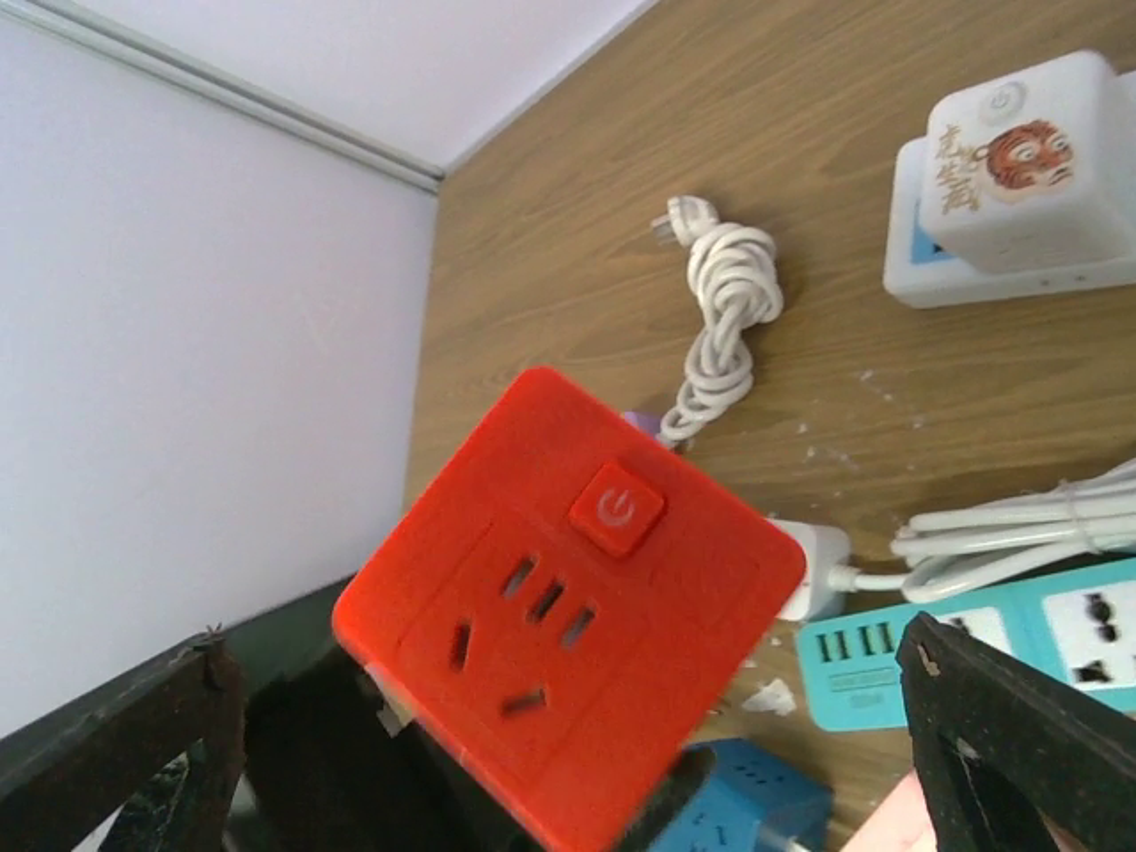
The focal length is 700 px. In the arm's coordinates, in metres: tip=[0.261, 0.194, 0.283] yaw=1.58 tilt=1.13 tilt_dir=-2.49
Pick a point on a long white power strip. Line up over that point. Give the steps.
Long white power strip: at (925, 276)
Going straight down, the gripper lands at: (665, 668)
Error right in the picture ≈ -0.036 m (as if seen from straight overhead; perspective puts the point's pixel right of the landing spot)
Error up in the picture ≈ 0.171 m
Picture right, in the arm's axes = (cos(yaw), sin(yaw)) = (cos(1.58), sin(1.58)) = (-0.009, 1.000)
Picture up, in the arm's axes = (-sin(yaw), cos(yaw)) = (-1.000, -0.009)
Move = error right * picture right + error up * picture up = -0.036 * (-0.009, 1.000) + 0.171 * (-1.000, -0.009) = (-0.171, -0.038) m
Goal = tip + move = (0.261, 0.194) + (-0.171, -0.038) = (0.090, 0.156) m
Length of the move = sqrt((-0.171)^2 + (-0.038)^2) = 0.175 m
Lined up before the move (within 0.02 m)? 0.175 >= 0.02, so no
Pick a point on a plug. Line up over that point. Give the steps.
Plug: at (819, 599)
Going straight down, the gripper lands at: (665, 668)
Error right in the picture ≈ -0.120 m (as if seen from straight overhead; perspective puts the point's pixel right of the landing spot)
Error up in the picture ≈ 0.034 m
Picture right, in the arm's axes = (cos(yaw), sin(yaw)) = (cos(1.58), sin(1.58)) = (-0.009, 1.000)
Picture up, in the arm's axes = (-sin(yaw), cos(yaw)) = (-1.000, -0.009)
Move = error right * picture right + error up * picture up = -0.120 * (-0.009, 1.000) + 0.034 * (-1.000, -0.009) = (-0.033, -0.120) m
Goal = tip + move = (0.261, 0.194) + (-0.033, -0.120) = (0.228, 0.074) m
Length of the move = sqrt((-0.033)^2 + (-0.120)^2) = 0.124 m
Lined up before the move (within 0.02 m)? 0.124 >= 0.02, so no
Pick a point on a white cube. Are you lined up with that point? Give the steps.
White cube: at (1032, 149)
Going straight down, the gripper lands at: (665, 668)
Error right in the picture ≈ 0.029 m
Error up in the picture ≈ 0.167 m
Picture right, in the arm's axes = (cos(yaw), sin(yaw)) = (cos(1.58), sin(1.58)) = (-0.009, 1.000)
Picture up, in the arm's axes = (-sin(yaw), cos(yaw)) = (-1.000, -0.009)
Move = error right * picture right + error up * picture up = 0.029 * (-0.009, 1.000) + 0.167 * (-1.000, -0.009) = (-0.167, 0.027) m
Goal = tip + move = (0.261, 0.194) + (-0.167, 0.027) = (0.094, 0.221) m
Length of the move = sqrt((-0.167)^2 + 0.027^2) = 0.169 m
Lined up (within 0.02 m)? 0.169 >= 0.02, so no
